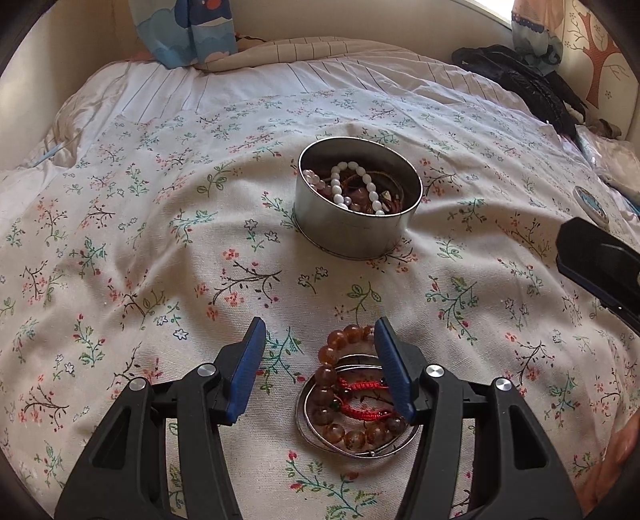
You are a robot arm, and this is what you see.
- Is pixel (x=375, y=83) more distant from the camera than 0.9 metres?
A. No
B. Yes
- A
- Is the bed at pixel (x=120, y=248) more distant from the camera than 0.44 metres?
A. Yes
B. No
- B
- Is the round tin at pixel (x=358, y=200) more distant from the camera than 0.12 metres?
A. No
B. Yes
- B
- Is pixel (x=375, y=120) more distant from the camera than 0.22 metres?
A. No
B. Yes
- B
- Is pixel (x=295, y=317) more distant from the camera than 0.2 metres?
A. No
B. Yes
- A
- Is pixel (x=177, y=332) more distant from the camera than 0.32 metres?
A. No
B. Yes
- A
